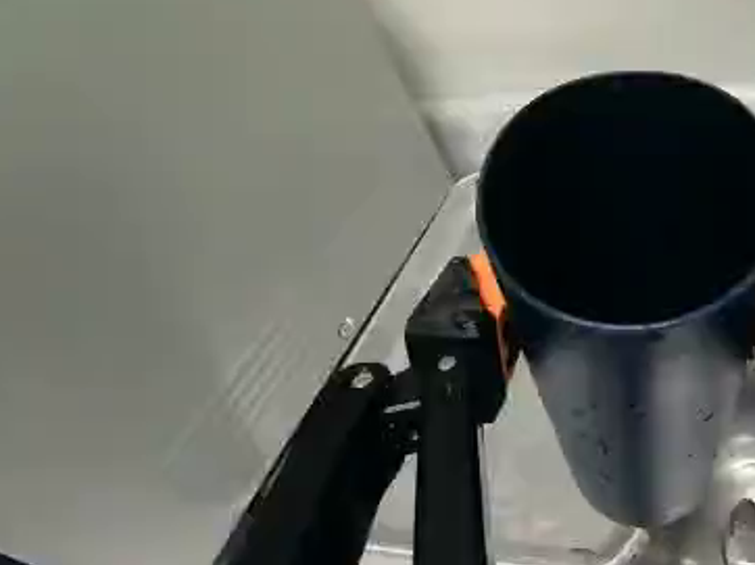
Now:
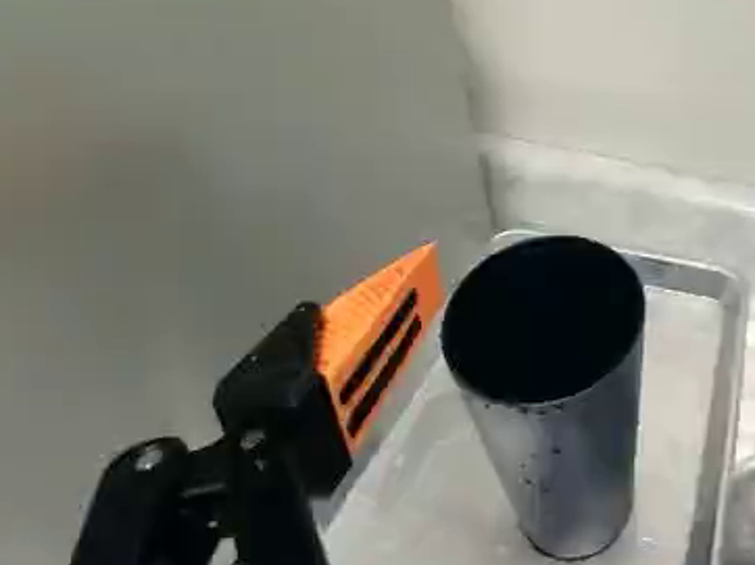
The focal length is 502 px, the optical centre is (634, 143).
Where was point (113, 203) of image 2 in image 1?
[110, 162]
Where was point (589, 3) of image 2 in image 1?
out of view
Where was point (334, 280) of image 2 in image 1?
[310, 221]
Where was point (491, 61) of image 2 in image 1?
[410, 32]
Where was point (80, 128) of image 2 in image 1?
[70, 107]
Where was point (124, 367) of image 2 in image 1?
[151, 288]
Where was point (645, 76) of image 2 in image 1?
[540, 9]
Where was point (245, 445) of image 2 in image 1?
on the gripper
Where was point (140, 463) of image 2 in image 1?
on the gripper
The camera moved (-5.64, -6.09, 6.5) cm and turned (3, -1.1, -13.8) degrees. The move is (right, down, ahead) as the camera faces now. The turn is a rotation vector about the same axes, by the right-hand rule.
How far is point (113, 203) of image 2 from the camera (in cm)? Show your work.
Same point in image 1: (110, 162)
Lens distortion: too large to triangulate
Depth ≈ 18.0 cm
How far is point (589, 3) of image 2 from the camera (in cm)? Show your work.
Same point in image 1: out of view, so can't triangulate
Depth ≈ 37.9 cm
